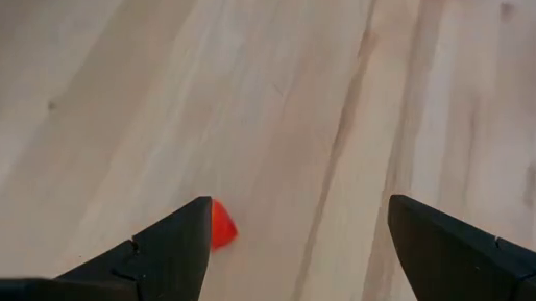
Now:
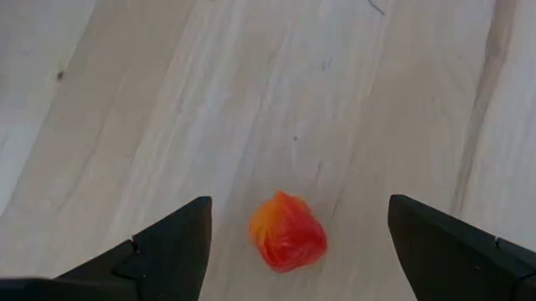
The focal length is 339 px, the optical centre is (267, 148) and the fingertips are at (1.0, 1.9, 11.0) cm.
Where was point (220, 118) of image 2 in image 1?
[173, 144]
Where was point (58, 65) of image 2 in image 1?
[50, 98]
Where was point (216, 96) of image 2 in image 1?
[171, 130]
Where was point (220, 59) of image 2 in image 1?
[175, 107]
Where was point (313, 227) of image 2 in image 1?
[228, 219]
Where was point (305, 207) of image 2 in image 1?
[223, 207]
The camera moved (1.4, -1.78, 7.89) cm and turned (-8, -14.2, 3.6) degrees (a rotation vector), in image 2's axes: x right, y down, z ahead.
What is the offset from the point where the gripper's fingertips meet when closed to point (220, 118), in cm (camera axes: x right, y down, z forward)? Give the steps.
In image 1: (173, 144)
Lens distortion: small
Corrected for the turn = (173, 144) rotated by (8, 14.2, -3.6) degrees = (257, 100)
Disparity in x = 257 - 220 = 37 px
Pixels from centre = 257 - 267 = -10 px
Depth = (focal length × move right - pixels from centre × move ahead) / disparity = (339 × 1.4 - (-10) × 7.89) / 37 = (474.6 - (-78.9)) / 37 = 553.5 / 37 = 15.0 cm
Right of the camera = (x - centre x) × depth / focal length = (220 - 267) × 15.0 / 339 = -2.1 cm
Down from the camera = (y - centre y) × depth / focal length = (118 - 148) × 15.0 / 339 = -1.3 cm
Offset = (right, down, depth) - fingertips = (-2.1, -1.3, 15.0) - (1.0, 1.9, 11.0) = (-3.1, -3.2, 4.0) cm
Between the fingers? no
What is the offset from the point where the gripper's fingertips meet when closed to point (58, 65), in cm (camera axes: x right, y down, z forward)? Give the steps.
In image 1: (50, 98)
Lens distortion: small
Corrected for the turn = (50, 98) rotated by (8, 14.2, -3.6) degrees = (146, 67)
Disparity in x = 146 - 58 = 88 px
Pixels from centre = 146 - 267 = -121 px
Depth = (focal length × move right - pixels from centre × move ahead) / disparity = (339 × 1.4 - (-121) × 7.89) / 88 = (474.6 - (-954.69)) / 88 = 1429.29 / 88 = 16.2 cm
Right of the camera = (x - centre x) × depth / focal length = (58 - 267) × 16.2 / 339 = -10.0 cm
Down from the camera = (y - centre y) × depth / focal length = (65 - 148) × 16.2 / 339 = -4.0 cm
Offset = (right, down, depth) - fingertips = (-10.0, -4.0, 16.2) - (1.0, 1.9, 11.0) = (-11.0, -5.9, 5.2) cm
Between the fingers? no
